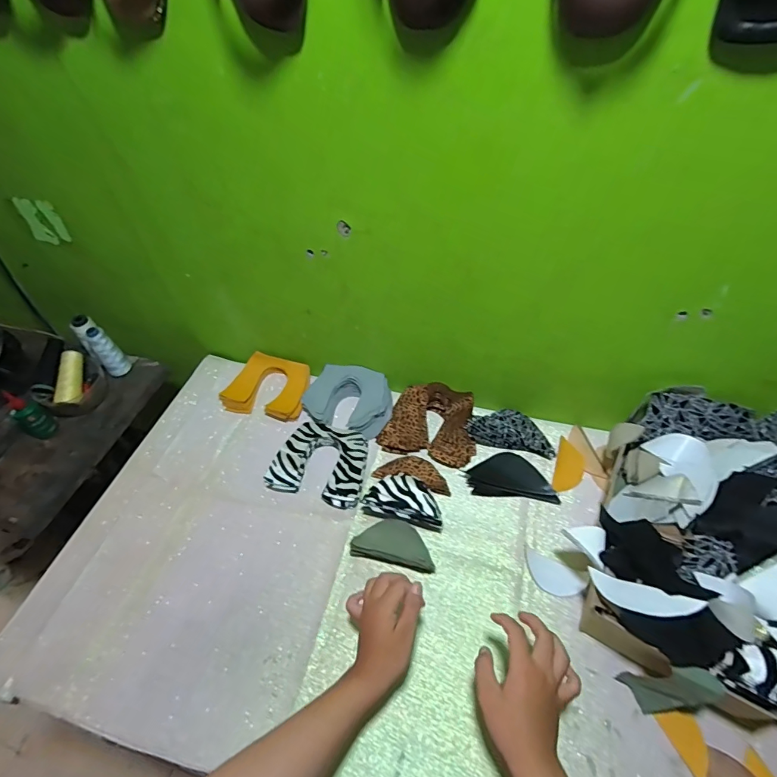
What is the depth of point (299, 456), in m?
0.737
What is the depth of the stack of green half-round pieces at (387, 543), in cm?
64.4
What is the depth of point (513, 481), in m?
0.721
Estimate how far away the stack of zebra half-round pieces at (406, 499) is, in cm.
68.0
